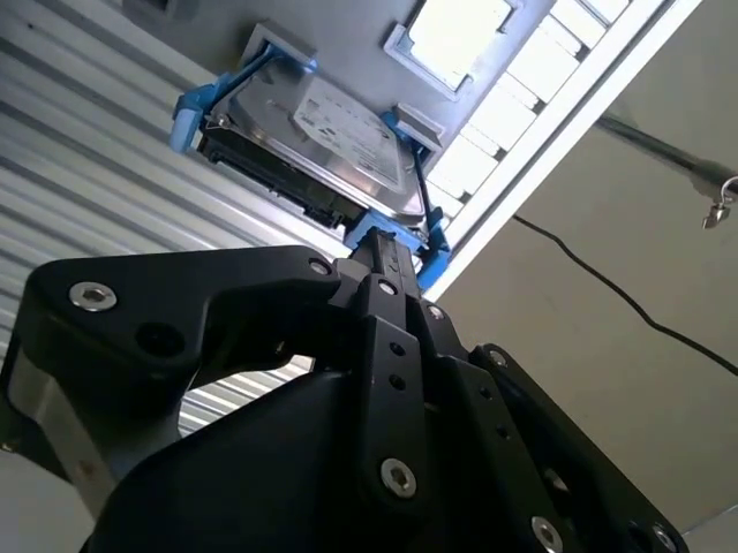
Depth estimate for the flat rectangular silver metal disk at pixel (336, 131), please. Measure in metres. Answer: 0.217 metres
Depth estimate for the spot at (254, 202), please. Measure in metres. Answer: 0.349 metres
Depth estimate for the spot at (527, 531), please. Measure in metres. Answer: 0.064 metres
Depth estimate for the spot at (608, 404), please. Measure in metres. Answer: 1.691 metres
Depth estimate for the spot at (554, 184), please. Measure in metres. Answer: 1.186 metres
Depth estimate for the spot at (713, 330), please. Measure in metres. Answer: 1.495 metres
